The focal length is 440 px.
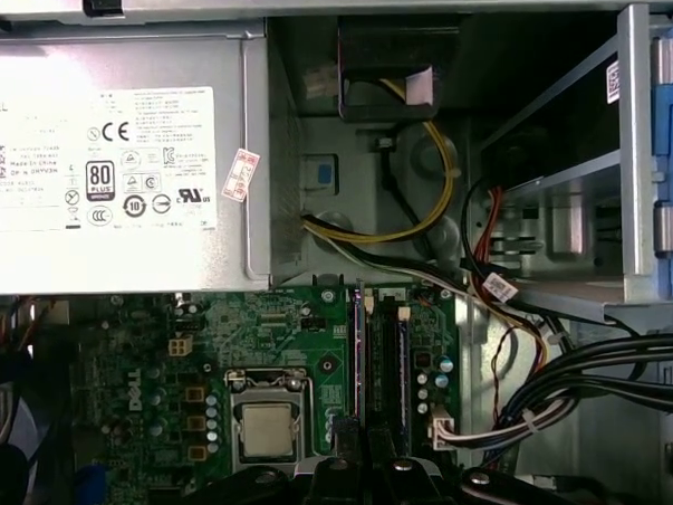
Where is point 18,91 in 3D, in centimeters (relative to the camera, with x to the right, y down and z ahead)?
(-9.6, -4.9, 13.3)

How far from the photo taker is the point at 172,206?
0.133 metres

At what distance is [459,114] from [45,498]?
30.6 cm

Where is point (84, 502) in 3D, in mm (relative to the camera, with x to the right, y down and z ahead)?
(-148, 147, 254)

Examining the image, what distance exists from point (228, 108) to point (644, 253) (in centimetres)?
12.9

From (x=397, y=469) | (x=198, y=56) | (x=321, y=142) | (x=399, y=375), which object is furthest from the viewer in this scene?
(x=321, y=142)

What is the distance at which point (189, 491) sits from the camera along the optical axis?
27.0 centimetres

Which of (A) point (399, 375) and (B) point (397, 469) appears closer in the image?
(B) point (397, 469)

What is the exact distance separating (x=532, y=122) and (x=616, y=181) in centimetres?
5.1

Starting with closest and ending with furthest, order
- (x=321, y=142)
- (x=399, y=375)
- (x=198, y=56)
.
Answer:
(x=198, y=56) → (x=399, y=375) → (x=321, y=142)

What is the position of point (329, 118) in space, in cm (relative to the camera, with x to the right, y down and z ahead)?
(-0.4, -8.5, 28.5)

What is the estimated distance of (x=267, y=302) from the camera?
27.4 centimetres

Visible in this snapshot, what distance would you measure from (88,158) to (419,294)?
0.195 metres

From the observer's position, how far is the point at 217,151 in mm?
133

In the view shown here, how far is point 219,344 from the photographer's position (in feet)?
0.897

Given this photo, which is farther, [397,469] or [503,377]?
[503,377]

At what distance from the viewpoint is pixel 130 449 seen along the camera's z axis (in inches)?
10.73

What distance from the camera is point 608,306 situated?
13.7 cm

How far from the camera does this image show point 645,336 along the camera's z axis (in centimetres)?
19.2

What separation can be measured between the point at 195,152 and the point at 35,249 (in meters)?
0.058

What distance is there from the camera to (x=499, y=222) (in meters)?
0.278

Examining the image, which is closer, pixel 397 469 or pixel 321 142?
pixel 397 469

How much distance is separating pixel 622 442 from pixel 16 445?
0.350m
